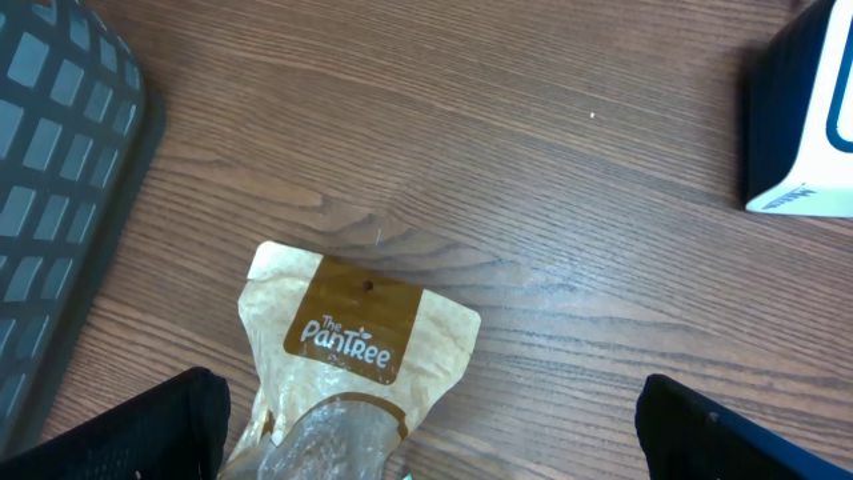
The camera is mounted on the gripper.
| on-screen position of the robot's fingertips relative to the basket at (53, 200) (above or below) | below |
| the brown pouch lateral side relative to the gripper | left |
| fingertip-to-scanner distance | 270 millimetres |
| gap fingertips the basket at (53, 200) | 254 millimetres |
